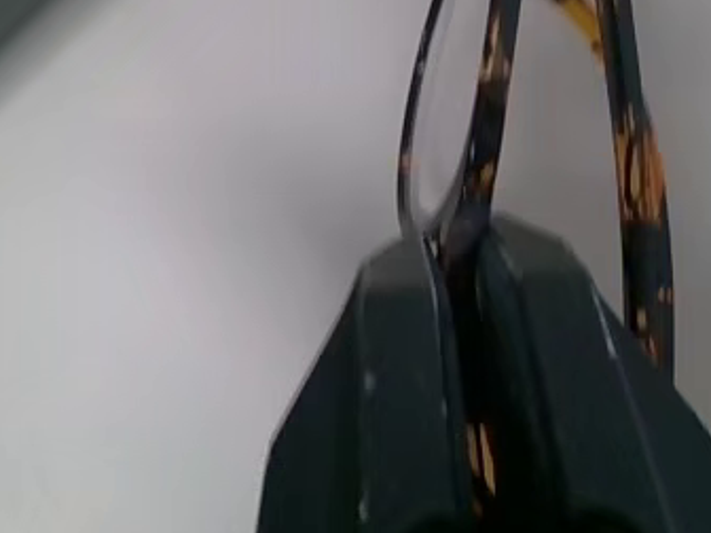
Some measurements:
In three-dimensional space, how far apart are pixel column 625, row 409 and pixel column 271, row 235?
Approximately 8.7 centimeters
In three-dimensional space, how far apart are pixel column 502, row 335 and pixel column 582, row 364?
Approximately 0.8 centimeters
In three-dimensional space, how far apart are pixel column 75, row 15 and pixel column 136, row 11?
Approximately 1.1 centimeters
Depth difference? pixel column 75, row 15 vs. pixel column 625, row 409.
Approximately 8.9 centimeters
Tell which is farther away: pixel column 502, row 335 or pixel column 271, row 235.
Pixel column 271, row 235
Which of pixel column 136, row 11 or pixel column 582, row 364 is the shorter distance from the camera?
Pixel column 582, row 364
